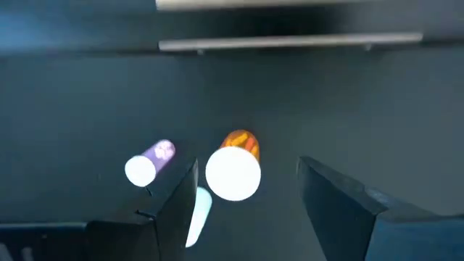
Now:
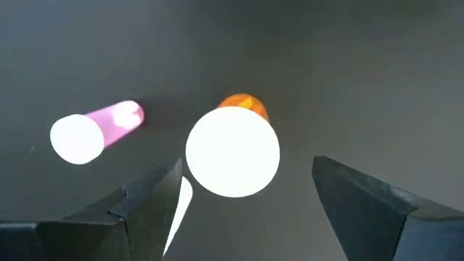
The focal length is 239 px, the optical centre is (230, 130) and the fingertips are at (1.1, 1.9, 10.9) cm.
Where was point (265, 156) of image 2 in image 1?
[250, 174]
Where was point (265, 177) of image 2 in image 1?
[251, 187]
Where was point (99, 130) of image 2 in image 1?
[153, 164]
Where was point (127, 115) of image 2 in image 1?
[163, 150]
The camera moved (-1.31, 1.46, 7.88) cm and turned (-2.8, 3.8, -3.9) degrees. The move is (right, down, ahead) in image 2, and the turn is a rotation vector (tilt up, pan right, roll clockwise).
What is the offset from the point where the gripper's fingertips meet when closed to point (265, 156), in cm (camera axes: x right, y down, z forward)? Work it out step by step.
In image 1: (250, 174)
Lens distortion: small
With the camera's turn undone = (250, 174) rotated by (2.8, -3.8, 3.9) degrees = (231, 163)
Shift in x = 231 - 265 = -34 px
Pixels from centre = 231 - 230 = 1 px
Depth = (focal length * move right - pixels from centre * move ahead) / shift = (239 * (-1.31) - 1 * 7.88) / (-34) = (-313.09 - 7.88) / (-34) = -320.97 / (-34) = 9.4 cm
Right of the camera = (x - centre x) * depth / focal length = (265 - 230) * 9.4 / 239 = 1.4 cm
Down from the camera = (y - centre y) * depth / focal length = (156 - 130) * 9.4 / 239 = 1.0 cm
From the fingertips = (right, down, depth) - fingertips = (1.4, 1.0, 9.4) - (1.1, 1.9, 10.9) = (0.3, -0.9, -1.5) cm
Between the fingers? maybe
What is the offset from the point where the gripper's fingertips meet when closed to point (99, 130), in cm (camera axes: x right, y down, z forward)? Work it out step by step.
In image 1: (153, 164)
Lens distortion: small
With the camera's turn undone = (153, 164) rotated by (2.8, -3.8, 3.9) degrees = (134, 147)
Shift in x = 134 - 99 = 35 px
Pixels from centre = 134 - 230 = -96 px
Depth = (focal length * move right - pixels from centre * move ahead) / shift = (239 * (-1.31) - (-96) * 7.88) / 35 = (-313.09 - (-756.48)) / 35 = 443.39 / 35 = 12.7 cm
Right of the camera = (x - centre x) * depth / focal length = (99 - 230) * 12.7 / 239 = -7.0 cm
Down from the camera = (y - centre y) * depth / focal length = (130 - 130) * 12.7 / 239 = 0.0 cm
From the fingertips = (right, down, depth) - fingertips = (-7.0, 0.0, 12.7) - (1.1, 1.9, 10.9) = (-8.1, -1.9, 1.8) cm
Between the fingers? no
